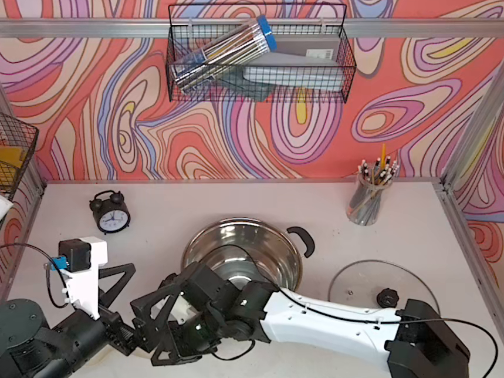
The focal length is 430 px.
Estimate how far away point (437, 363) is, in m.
0.51
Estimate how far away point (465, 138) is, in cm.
115.2
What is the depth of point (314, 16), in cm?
92.2
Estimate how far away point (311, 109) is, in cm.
109.2
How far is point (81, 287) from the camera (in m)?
0.49
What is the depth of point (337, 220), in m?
1.16
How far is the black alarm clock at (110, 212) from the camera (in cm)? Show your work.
Real size ≈ 12.5 cm
Edge pixels: (101, 189), (120, 234)
Size in pixels = √((120 - 101)² + (234 - 189)²) = 49 px
Depth = focal length · real size / size in pixels = 430 · 12.5 / 49 = 109.7 cm
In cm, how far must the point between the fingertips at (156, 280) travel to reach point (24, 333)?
20.6
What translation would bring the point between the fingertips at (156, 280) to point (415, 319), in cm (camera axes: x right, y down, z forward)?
31.3, 3.3, -9.3
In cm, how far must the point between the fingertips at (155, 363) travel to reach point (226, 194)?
58.8
